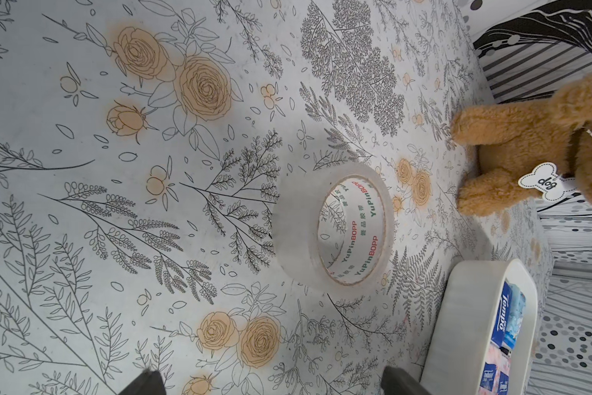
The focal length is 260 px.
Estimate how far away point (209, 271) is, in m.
0.19
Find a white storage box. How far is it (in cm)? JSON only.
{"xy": [459, 344], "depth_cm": 32.0}
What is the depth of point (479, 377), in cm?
29.0
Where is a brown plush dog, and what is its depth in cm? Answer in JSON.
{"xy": [513, 140], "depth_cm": 32.6}
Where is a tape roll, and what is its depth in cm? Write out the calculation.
Location: (338, 198)
Edge pixels: (273, 240), (393, 224)
Size in pixels = √((393 - 273)² + (240 - 224)²) = 121 px
Actual size ≈ 10.5 cm
Depth = focal length × actual size / size in pixels = 260 × 10.5 / 121 = 22.6 cm
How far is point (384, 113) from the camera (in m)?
0.28
